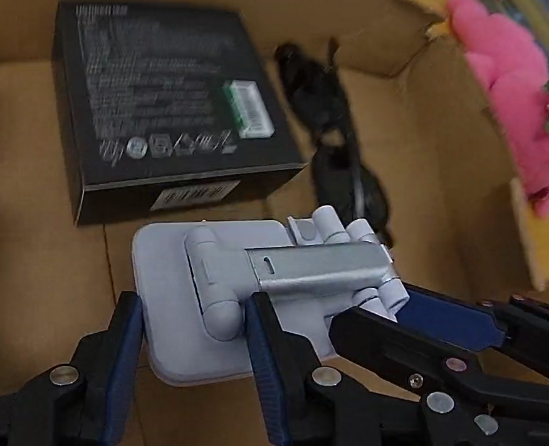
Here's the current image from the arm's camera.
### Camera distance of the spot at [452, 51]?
The spot at [452, 51] sits about 274 mm away.

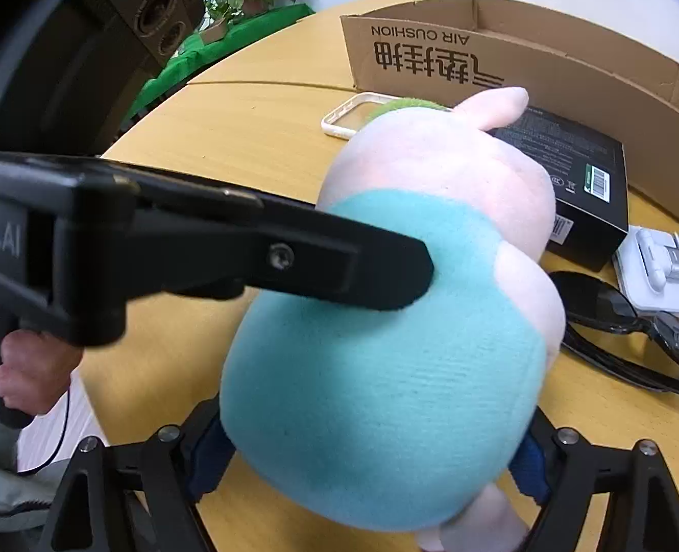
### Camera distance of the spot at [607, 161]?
The spot at [607, 161] sits about 137 mm away.

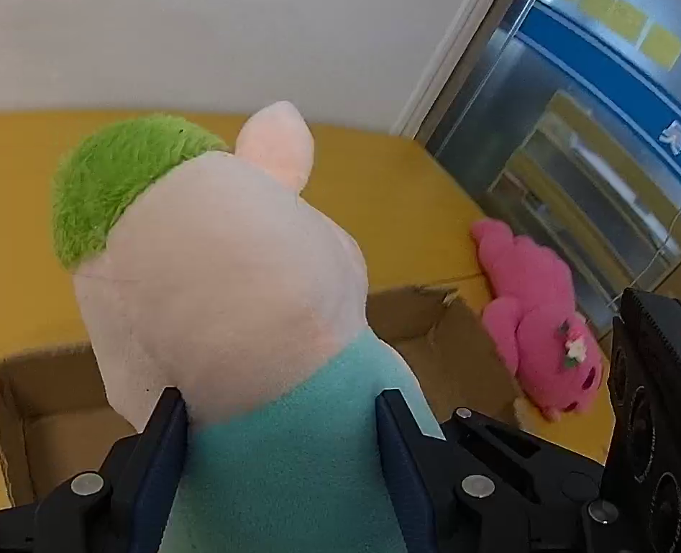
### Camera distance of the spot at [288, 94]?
The spot at [288, 94] sits about 753 mm away.

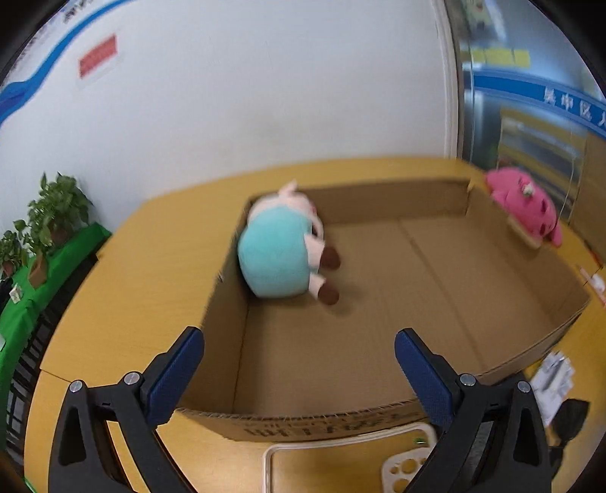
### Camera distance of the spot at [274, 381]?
The spot at [274, 381] sits about 201 mm away.

